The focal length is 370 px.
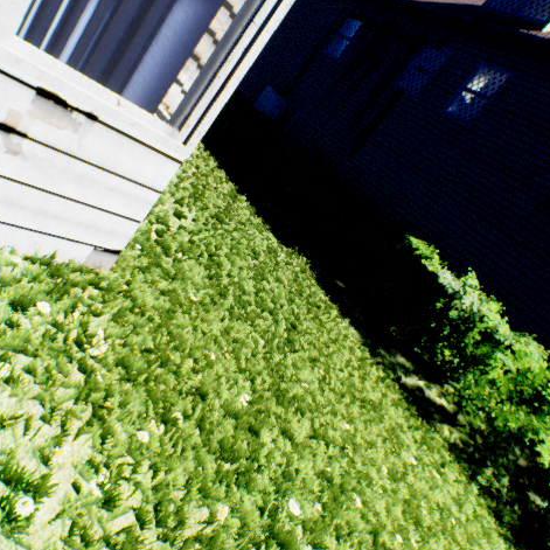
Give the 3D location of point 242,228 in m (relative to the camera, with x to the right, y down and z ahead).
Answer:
(-0.44, -0.64, 4.92)

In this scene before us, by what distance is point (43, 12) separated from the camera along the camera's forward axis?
1.75 m

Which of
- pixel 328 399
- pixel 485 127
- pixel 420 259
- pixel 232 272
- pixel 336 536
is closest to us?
pixel 336 536

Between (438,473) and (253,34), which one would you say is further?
(438,473)

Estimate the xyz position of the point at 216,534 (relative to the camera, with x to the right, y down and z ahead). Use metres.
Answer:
(-0.26, 1.14, 1.78)

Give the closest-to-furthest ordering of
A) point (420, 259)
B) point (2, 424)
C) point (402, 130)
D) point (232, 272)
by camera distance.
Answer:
point (2, 424), point (232, 272), point (420, 259), point (402, 130)

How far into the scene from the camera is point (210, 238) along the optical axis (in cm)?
375

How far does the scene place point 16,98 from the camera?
1540 millimetres

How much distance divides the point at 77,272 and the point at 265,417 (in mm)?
1518

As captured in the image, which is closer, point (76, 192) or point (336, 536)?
point (76, 192)

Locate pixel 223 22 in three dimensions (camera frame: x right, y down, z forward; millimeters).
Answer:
(-407, -1989, 2757)

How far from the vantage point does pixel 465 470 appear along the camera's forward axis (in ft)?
14.3

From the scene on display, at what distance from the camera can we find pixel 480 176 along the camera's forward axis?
373 inches

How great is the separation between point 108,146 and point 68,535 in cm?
165

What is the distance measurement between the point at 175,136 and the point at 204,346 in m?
1.36

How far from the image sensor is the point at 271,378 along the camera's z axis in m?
2.94

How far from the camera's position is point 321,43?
13882 mm

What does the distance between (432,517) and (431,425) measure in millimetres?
1606

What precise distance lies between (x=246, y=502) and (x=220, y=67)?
2269mm

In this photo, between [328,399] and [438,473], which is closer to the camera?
[328,399]

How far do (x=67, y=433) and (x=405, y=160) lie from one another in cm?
1114

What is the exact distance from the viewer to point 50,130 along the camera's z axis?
1.69 m

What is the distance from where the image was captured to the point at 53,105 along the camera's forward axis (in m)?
1.62
